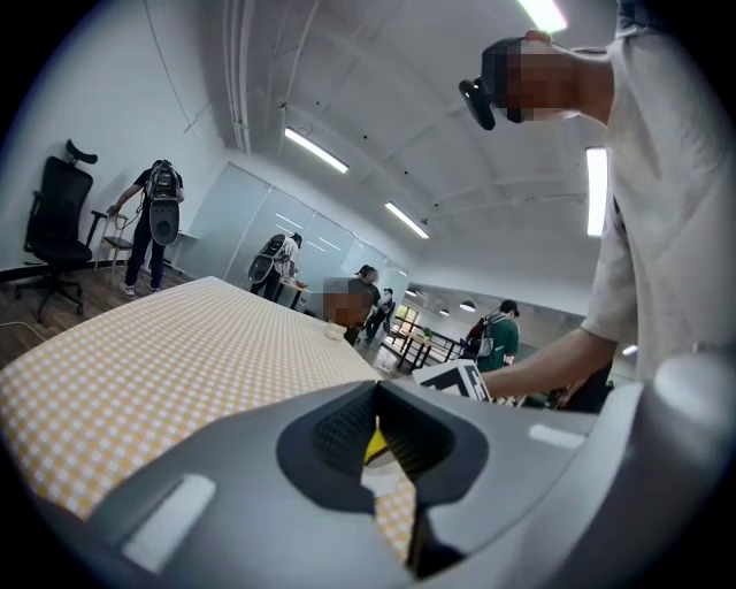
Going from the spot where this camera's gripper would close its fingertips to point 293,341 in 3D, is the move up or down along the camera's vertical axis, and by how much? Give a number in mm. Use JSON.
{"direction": "down", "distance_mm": 129}

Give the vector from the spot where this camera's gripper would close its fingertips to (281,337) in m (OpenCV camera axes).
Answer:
(-0.334, 0.110, 0.466)

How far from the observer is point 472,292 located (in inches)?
145.02

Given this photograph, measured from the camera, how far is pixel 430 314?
19.757ft

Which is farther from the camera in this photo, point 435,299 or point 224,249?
point 435,299

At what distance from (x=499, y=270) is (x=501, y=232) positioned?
995mm

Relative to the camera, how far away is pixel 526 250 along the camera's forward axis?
2.88 meters

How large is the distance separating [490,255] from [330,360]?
4.29 metres

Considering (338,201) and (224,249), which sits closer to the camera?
(224,249)

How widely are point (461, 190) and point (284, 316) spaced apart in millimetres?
3775

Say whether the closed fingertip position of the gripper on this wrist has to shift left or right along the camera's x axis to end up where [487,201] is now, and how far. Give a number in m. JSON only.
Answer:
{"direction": "right", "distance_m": 2.360}

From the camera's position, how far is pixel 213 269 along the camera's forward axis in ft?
8.85

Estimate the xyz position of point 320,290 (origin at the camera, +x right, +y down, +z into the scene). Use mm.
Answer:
(-1164, -47, 3867)

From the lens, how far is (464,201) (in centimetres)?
326.6

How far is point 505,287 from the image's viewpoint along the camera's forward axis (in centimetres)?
306.8

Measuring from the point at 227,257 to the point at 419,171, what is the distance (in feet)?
13.75

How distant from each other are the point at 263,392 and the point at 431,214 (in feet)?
14.38

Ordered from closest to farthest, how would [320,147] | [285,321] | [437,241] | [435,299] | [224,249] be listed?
[285,321]
[320,147]
[224,249]
[437,241]
[435,299]

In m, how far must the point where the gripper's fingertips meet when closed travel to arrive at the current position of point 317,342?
0.67

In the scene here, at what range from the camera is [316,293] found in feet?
12.20

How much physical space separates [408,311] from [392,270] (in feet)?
5.20

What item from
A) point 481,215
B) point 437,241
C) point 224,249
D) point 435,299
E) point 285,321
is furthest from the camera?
point 435,299

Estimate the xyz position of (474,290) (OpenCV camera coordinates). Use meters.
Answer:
(2.353, -0.047, 3.627)

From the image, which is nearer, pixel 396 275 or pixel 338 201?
pixel 338 201

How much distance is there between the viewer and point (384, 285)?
15.963ft

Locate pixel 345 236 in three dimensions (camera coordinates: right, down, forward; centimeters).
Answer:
(-61.3, -134.1, 400.2)

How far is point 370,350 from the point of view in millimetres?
3958
